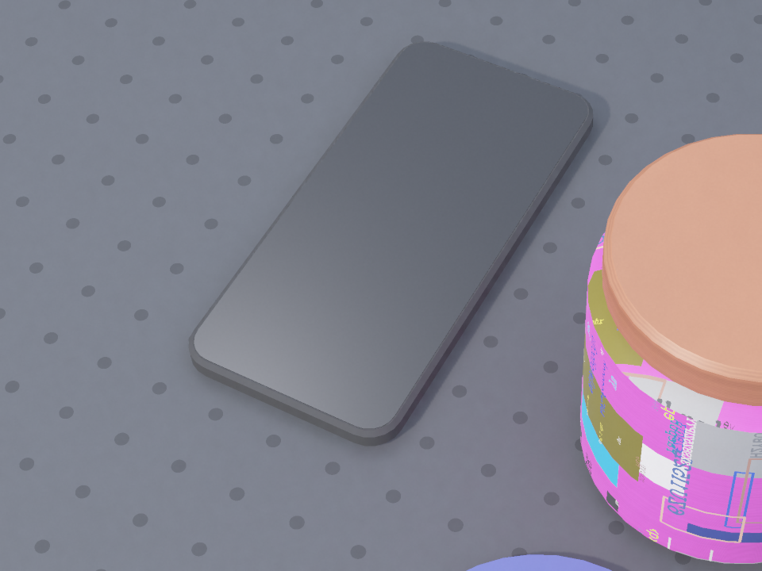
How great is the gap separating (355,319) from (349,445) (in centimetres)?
4.2

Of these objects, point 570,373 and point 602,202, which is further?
point 602,202

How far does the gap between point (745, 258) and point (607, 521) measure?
0.343 feet

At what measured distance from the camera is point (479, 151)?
2.024 ft

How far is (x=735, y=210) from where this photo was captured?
1.587 feet

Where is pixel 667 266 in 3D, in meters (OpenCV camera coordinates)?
(0.074, -0.005, 0.474)

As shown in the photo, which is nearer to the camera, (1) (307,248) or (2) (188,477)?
(2) (188,477)

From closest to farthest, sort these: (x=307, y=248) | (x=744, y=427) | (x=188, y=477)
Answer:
(x=744, y=427)
(x=188, y=477)
(x=307, y=248)

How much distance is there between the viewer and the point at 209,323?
1.906 feet

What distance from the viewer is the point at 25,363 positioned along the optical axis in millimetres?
586

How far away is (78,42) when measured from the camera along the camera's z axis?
67.0 centimetres

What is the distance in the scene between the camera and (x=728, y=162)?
0.494 meters

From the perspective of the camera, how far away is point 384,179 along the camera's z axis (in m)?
0.612

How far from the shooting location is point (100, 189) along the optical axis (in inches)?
24.71

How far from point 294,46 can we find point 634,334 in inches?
9.35

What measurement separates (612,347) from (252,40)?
0.237 m

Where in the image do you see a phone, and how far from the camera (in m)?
(392, 243), 0.596 m

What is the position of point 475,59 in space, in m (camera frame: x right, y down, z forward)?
(0.033, -0.079, 0.642)
